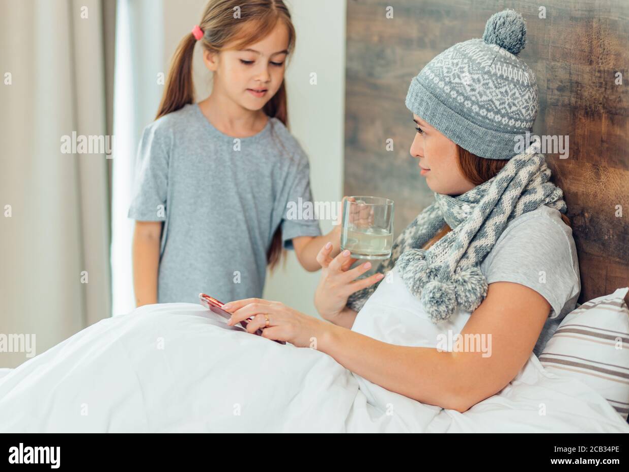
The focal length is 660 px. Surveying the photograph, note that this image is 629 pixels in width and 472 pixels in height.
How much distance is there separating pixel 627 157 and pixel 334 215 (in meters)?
1.59

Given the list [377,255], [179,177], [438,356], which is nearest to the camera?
[438,356]

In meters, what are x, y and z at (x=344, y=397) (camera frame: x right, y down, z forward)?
(0.05, 0.26, 1.07)

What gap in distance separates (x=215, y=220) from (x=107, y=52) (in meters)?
0.83

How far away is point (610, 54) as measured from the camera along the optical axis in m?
1.23

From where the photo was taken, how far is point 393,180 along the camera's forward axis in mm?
2186

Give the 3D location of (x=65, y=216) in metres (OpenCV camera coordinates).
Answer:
(-0.84, -0.07, 2.21)

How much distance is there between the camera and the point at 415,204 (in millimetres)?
2070

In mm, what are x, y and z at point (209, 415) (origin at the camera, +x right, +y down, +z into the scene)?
(-162, 277, 1016)

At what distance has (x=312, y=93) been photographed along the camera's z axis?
2663mm

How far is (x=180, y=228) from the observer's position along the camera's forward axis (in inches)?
76.6

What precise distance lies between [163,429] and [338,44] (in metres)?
1.85

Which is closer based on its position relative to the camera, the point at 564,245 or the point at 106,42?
the point at 564,245

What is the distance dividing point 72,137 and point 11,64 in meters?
0.29

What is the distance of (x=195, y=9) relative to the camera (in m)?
2.44

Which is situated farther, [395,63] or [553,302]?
[395,63]

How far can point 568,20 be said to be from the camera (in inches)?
53.2

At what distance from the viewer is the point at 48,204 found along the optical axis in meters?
2.20

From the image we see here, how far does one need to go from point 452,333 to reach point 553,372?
0.19m

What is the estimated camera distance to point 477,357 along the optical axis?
1.12m

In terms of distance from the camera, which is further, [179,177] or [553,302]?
[179,177]

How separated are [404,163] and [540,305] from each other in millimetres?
1040

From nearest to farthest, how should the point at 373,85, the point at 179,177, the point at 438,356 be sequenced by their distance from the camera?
the point at 438,356
the point at 179,177
the point at 373,85
